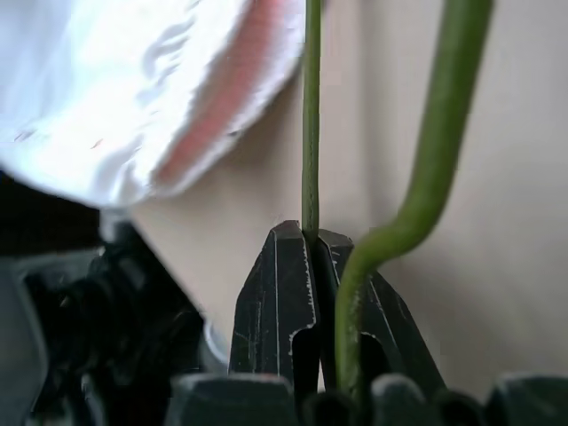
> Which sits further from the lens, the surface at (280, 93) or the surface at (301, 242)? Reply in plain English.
Between the surface at (301, 242) and the surface at (280, 93), the object deeper in the scene is the surface at (280, 93).
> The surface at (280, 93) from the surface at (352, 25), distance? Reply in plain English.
Measured point to point, the surface at (280, 93) and the surface at (352, 25) are 2.8 cm apart.
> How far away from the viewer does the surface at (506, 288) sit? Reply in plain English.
From where the picture was taken, the surface at (506, 288) is about 8.3 cm away.
